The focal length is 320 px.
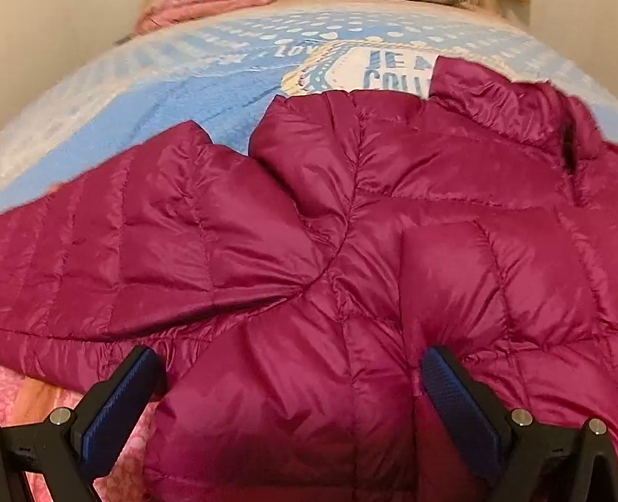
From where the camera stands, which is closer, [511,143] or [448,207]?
[448,207]

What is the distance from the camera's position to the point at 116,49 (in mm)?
773

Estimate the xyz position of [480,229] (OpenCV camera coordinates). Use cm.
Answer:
(7.5, -1.0, 12.3)

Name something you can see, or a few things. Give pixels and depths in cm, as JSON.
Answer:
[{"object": "magenta quilted puffer jacket", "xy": [389, 231], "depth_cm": 13.2}]

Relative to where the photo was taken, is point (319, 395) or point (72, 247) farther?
point (72, 247)

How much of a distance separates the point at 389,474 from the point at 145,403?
0.084m

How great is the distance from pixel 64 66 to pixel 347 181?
222.1cm

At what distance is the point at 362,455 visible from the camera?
8.3 cm

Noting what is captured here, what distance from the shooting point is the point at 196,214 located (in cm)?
13.7

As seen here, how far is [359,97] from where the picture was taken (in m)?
0.193

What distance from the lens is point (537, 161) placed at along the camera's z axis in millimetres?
165

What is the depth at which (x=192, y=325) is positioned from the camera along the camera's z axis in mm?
116

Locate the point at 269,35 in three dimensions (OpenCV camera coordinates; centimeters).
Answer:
(-6.4, -38.4, 46.5)

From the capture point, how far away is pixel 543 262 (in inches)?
4.35

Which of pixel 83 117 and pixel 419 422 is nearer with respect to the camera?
pixel 419 422

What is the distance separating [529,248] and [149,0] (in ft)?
6.605

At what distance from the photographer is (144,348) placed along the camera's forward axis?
0.096 m

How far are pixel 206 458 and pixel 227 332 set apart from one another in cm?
4.5
